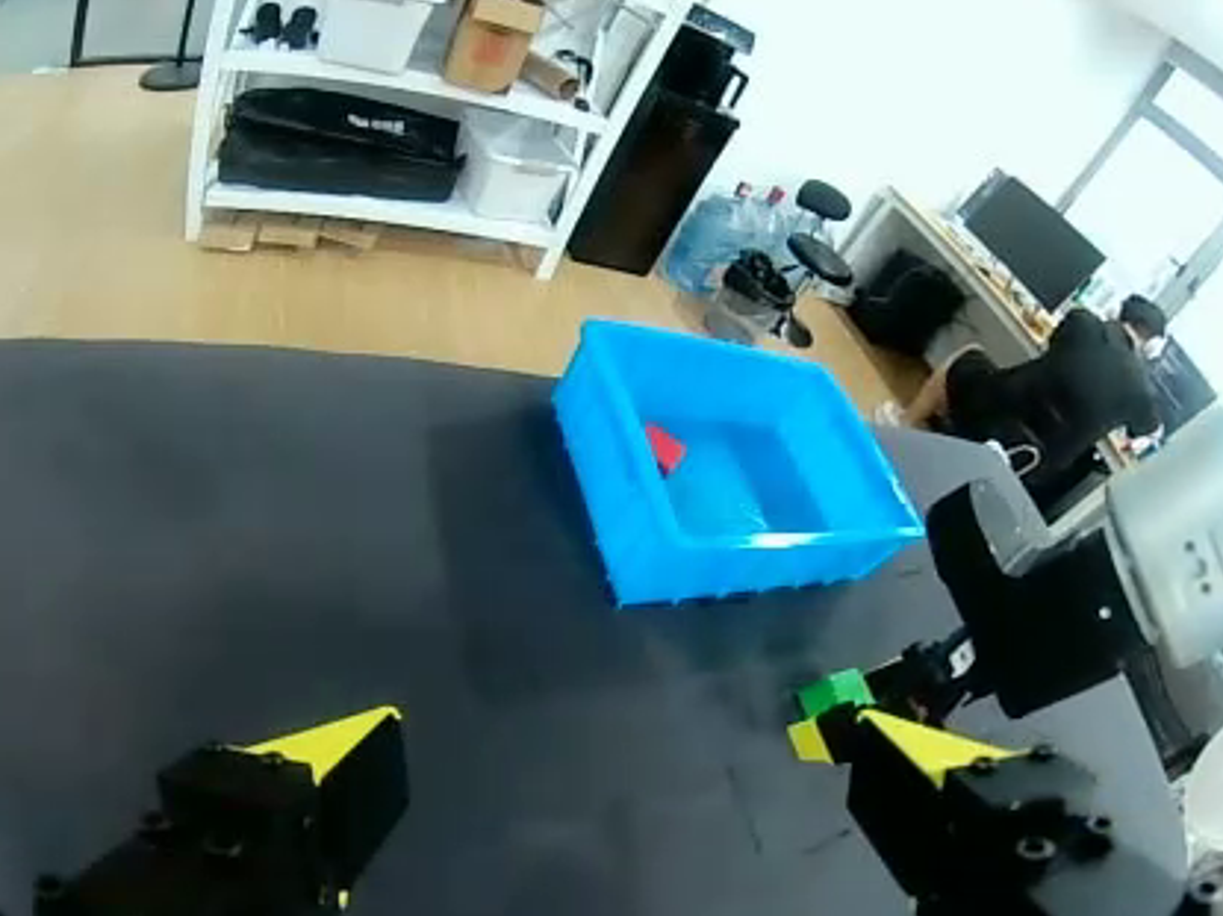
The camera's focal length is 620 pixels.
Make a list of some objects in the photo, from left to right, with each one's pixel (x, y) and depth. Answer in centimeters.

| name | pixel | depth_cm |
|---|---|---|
| cardboard box | [225, 231] | 133.0 |
| black bag | [246, 157] | 123.4 |
| cardboard box | [275, 231] | 140.4 |
| black bag | [319, 116] | 132.1 |
| cardboard box | [358, 237] | 154.2 |
| white metal shelf | [449, 216] | 161.6 |
| white plastic storage box | [514, 169] | 158.3 |
| white metal shelf | [520, 98] | 133.3 |
| blue plastic bin | [705, 469] | 44.3 |
| large water bottle | [714, 228] | 209.8 |
| black computer monitor | [1027, 234] | 201.7 |

